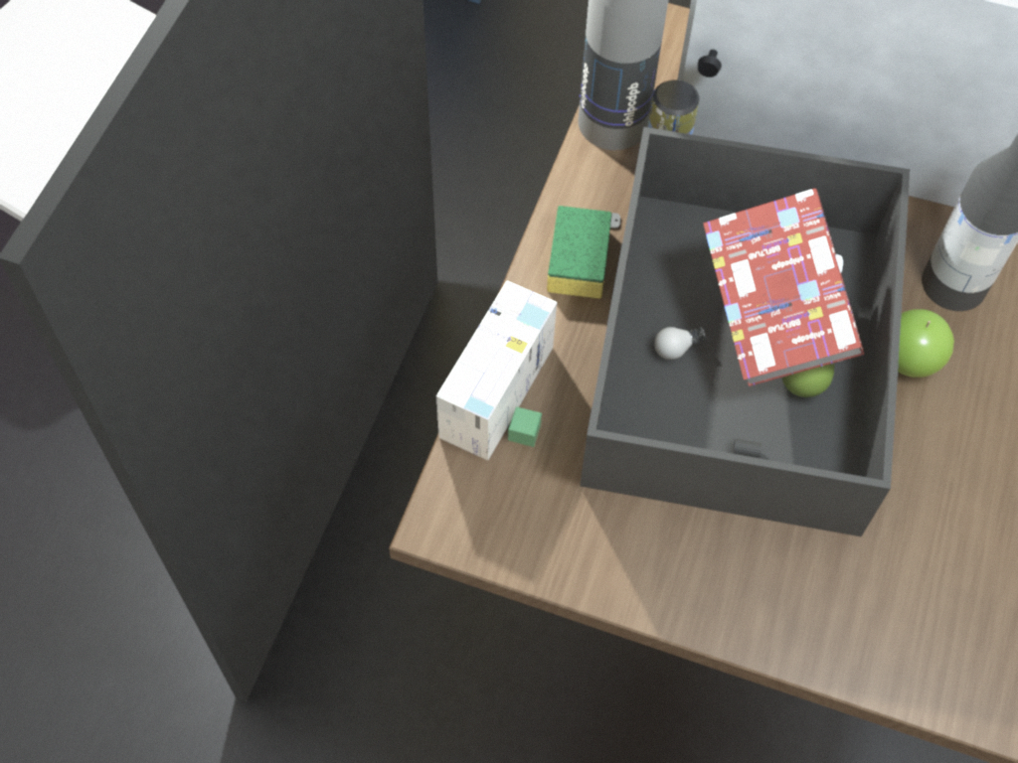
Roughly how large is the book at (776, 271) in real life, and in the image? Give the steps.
True size ≈ 18.4 cm
Endpoints: (758, 206), (805, 370)
Size in the image = √((805 − 758)² + (370 − 206)²) = 171 px
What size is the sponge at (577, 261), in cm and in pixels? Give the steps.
True size ≈ 10.4 cm
Endpoints: (573, 294), (584, 209)
Size in the image = √((584 − 573)² + (294 − 209)²) = 86 px
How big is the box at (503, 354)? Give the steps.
True size ≈ 18.3 cm
Endpoints: (453, 443), (538, 295)
Size in the image = √((538 − 453)² + (443 − 295)²) = 171 px
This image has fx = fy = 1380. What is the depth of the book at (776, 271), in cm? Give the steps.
Distance = focal length × true size ÷ size in the image = 1380 × 18.4 ÷ 171 = 148.5 cm
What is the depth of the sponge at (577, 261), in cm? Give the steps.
Distance = focal length × true size ÷ size in the image = 1380 × 10.4 ÷ 86 = 166.9 cm
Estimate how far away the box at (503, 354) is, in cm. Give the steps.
Distance = focal length × true size ÷ size in the image = 1380 × 18.3 ÷ 171 = 147.7 cm
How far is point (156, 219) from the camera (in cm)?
136.7
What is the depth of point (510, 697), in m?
2.24
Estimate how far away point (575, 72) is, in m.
2.90
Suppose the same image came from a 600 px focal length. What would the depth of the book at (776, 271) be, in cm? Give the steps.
Distance = focal length × true size ÷ size in the image = 600 × 18.4 ÷ 171 = 64.6 cm
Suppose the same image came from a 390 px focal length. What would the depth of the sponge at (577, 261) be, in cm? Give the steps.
Distance = focal length × true size ÷ size in the image = 390 × 10.4 ÷ 86 = 47.2 cm
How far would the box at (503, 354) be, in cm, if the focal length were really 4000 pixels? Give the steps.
Distance = focal length × true size ÷ size in the image = 4000 × 18.3 ÷ 171 = 428.1 cm
